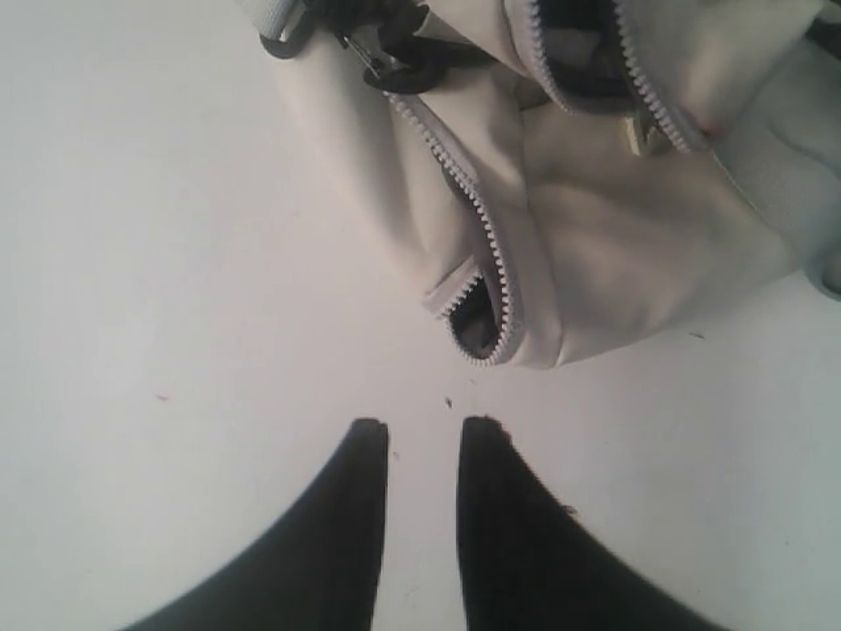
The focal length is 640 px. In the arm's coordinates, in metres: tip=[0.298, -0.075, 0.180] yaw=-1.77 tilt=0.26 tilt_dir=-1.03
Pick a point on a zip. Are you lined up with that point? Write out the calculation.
Zip: pixel (509, 325)
Spot straight below the gripper: (348, 287)
Error right in the picture ≈ 0.052 m
Error up in the picture ≈ -0.003 m
Picture right, in the arm's axes = (cos(yaw), sin(yaw)) = (cos(-1.77), sin(-1.77)) = (-0.198, -0.980)
Picture up, in the arm's axes = (-sin(yaw), cos(yaw)) = (0.980, -0.198)
Move = error right * picture right + error up * picture up = 0.052 * (-0.198, -0.980) + (-0.003) * (0.980, -0.198) = (-0.013, -0.050) m
Goal = tip + move = (0.298, -0.075) + (-0.013, -0.050) = (0.285, -0.125) m
Length of the move = sqrt((-0.013)^2 + (-0.050)^2) = 0.052 m
Lined up (within 0.02 m)? 0.052 >= 0.02, so no
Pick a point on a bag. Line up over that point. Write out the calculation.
Bag: pixel (580, 174)
Spot straight below the gripper: (348, 287)
Error right in the picture ≈ 0.093 m
Error up in the picture ≈ 0.049 m
Picture right, in the arm's axes = (cos(yaw), sin(yaw)) = (cos(-1.77), sin(-1.77)) = (-0.198, -0.980)
Picture up, in the arm's axes = (-sin(yaw), cos(yaw)) = (0.980, -0.198)
Move = error right * picture right + error up * picture up = 0.093 * (-0.198, -0.980) + 0.049 * (0.980, -0.198) = (0.030, -0.101) m
Goal = tip + move = (0.298, -0.075) + (0.030, -0.101) = (0.328, -0.176) m
Length of the move = sqrt(0.030^2 + (-0.101)^2) = 0.105 m
Lined up already (within 0.02 m)? 0.105 >= 0.02, so no
